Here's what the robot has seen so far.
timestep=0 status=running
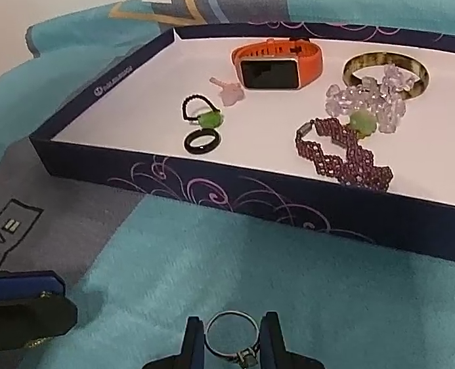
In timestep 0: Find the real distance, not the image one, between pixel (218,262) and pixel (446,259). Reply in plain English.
Roughly 100 mm.
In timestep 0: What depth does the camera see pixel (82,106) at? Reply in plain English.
Roughly 286 mm.
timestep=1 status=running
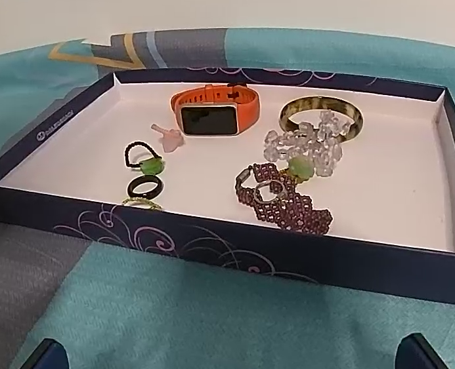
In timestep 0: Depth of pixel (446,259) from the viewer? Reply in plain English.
Looks like 148 mm.
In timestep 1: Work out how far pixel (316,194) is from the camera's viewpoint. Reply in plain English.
I'd estimate 230 mm.
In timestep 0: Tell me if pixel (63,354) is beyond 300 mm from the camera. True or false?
false
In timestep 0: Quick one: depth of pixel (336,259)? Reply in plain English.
Estimated at 164 mm.
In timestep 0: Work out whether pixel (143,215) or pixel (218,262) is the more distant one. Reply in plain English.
That's pixel (143,215).
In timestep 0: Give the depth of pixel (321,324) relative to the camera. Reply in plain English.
Around 142 mm.
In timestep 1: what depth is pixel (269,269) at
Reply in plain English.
I'd estimate 182 mm.
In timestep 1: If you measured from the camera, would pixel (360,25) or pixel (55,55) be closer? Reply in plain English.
Pixel (360,25) is closest.
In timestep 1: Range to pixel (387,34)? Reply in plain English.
Approximately 349 mm.
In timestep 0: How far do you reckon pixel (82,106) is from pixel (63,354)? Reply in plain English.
Straight line: 191 mm.
